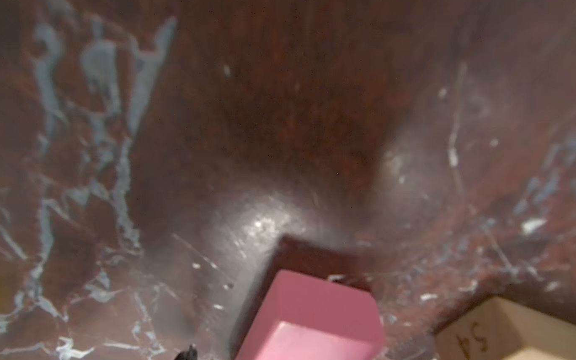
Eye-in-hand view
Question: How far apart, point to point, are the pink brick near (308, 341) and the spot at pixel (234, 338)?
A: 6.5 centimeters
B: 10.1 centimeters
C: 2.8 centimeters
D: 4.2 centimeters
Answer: D

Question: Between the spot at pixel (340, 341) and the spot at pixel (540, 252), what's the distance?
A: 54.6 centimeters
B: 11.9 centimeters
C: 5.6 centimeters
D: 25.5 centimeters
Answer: C

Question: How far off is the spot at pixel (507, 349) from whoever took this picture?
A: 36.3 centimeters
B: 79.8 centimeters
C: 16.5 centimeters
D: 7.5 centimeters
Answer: D

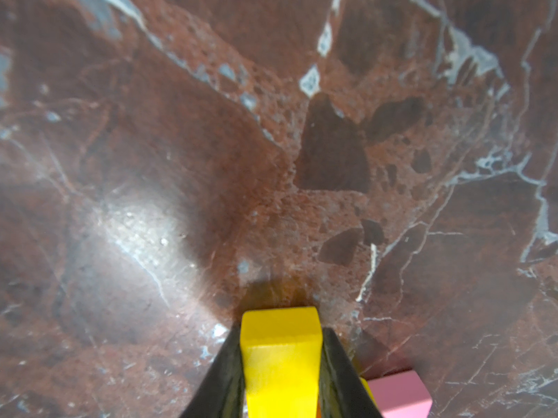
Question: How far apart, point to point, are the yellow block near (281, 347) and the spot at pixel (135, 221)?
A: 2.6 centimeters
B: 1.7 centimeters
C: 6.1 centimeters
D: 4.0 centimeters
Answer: C

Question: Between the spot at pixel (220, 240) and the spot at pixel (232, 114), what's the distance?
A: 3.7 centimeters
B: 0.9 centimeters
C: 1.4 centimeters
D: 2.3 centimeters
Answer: A

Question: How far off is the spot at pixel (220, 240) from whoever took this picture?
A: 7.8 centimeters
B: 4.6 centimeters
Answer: A

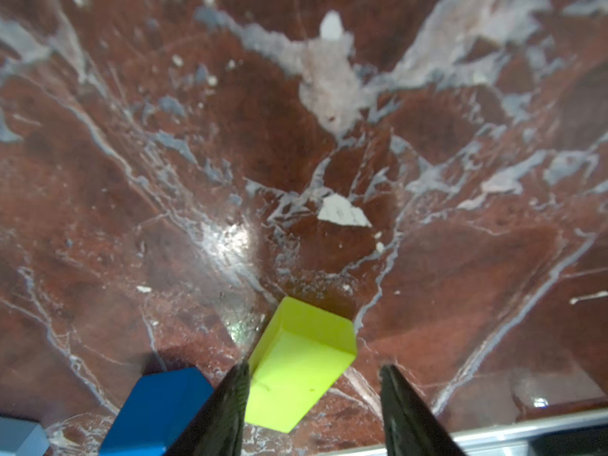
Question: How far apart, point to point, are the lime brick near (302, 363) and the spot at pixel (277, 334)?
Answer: 1.5 centimeters

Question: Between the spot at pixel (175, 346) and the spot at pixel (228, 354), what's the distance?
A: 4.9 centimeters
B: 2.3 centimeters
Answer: B

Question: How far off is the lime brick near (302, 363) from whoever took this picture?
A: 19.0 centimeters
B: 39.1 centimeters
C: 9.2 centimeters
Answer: C

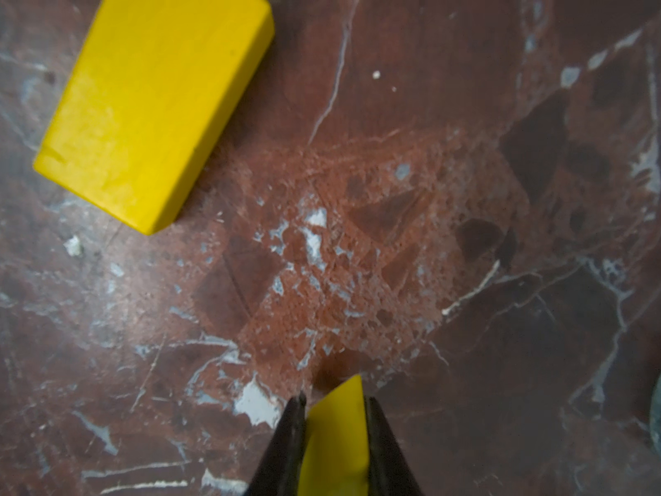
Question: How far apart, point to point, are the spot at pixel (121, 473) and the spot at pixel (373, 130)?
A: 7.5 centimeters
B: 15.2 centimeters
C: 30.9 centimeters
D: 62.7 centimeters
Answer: B

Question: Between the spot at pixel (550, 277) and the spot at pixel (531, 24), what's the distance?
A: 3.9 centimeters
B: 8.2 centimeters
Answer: B

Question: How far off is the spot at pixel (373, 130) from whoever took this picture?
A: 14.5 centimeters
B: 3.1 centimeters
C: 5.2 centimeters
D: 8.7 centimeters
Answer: D

